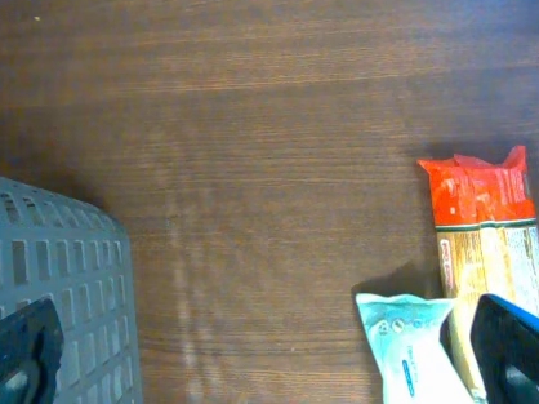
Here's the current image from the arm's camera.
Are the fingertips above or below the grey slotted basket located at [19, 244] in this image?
below
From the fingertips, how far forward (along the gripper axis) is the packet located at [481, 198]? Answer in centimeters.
23.5 cm
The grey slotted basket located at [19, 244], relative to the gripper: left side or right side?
left
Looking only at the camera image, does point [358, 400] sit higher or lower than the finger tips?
lower
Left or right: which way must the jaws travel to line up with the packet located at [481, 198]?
right
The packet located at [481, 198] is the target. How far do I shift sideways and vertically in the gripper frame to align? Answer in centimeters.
right 17.8 cm / down 10.1 cm
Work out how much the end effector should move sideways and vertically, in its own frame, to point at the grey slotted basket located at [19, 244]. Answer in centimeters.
left 15.7 cm / down 8.3 cm
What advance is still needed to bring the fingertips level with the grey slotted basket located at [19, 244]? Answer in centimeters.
14.3 cm
